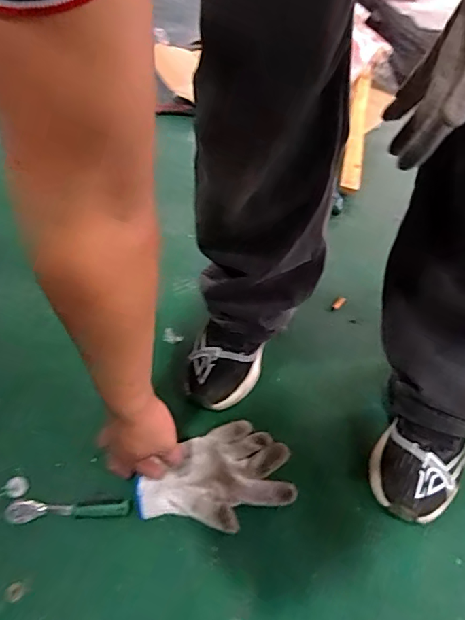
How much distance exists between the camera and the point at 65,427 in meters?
0.680

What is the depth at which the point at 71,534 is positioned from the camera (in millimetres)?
578

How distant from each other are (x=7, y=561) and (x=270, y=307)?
453 mm

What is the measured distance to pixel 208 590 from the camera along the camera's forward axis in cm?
53.5

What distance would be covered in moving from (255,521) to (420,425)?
0.242 meters

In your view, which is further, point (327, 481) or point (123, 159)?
point (327, 481)

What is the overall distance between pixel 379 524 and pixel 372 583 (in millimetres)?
69

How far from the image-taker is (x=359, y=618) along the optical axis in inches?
20.64

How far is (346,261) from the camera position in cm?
99.1

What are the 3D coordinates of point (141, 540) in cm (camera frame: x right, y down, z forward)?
(-11.0, 27.9, 57.2)

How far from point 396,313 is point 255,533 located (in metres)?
0.329

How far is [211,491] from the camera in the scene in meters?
0.598

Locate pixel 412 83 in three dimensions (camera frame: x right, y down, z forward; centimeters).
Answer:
(17.2, -21.6, 45.0)

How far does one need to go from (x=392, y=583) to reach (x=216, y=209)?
1.556 feet

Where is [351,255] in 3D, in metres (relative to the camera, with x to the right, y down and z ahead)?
(0.250, -0.113, 0.988)

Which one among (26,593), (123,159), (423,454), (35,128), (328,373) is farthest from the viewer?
(328,373)

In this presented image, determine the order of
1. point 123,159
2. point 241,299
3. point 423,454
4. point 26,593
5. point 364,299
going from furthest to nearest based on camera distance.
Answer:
1. point 364,299
2. point 241,299
3. point 423,454
4. point 26,593
5. point 123,159

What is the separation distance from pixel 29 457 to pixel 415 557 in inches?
20.21

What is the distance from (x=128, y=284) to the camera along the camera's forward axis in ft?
1.147

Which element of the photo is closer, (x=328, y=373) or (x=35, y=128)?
(x=35, y=128)

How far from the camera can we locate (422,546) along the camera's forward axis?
1.876ft

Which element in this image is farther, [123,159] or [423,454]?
[423,454]

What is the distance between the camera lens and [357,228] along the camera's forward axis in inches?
38.97
